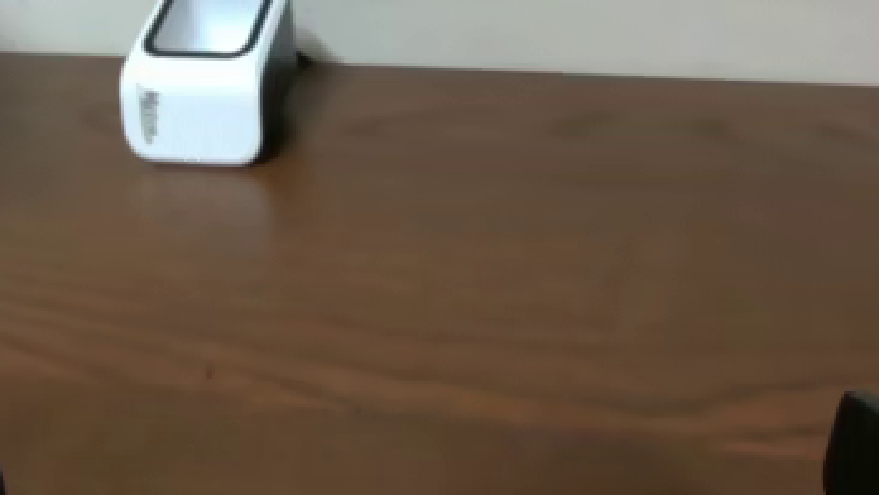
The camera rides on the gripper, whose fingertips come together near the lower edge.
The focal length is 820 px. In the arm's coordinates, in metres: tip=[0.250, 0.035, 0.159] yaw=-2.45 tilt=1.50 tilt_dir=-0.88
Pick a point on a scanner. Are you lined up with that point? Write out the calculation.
Scanner: at (205, 71)
Going straight down, the gripper lands: below the image
Offset right in the image: about -0.116 m
Offset up in the image: about 0.382 m
Image right, in the arm's axes = (cos(yaw), sin(yaw)) = (cos(-2.45), sin(-2.45)) = (-0.770, -0.638)
Image up, in the arm's axes = (-sin(yaw), cos(yaw)) = (0.638, -0.770)
Move = offset right * image right + offset up * image up = -0.116 * (-0.770, -0.638) + 0.382 * (0.638, -0.770) = (0.333, -0.220) m
New position = tip + move = (0.250, 0.035) + (0.333, -0.220) = (0.583, -0.185) m
Distance to move = sqrt(0.333^2 + (-0.220)^2) = 0.399 m
Lined up (within 0.02 m)? 0.399 >= 0.02, so no
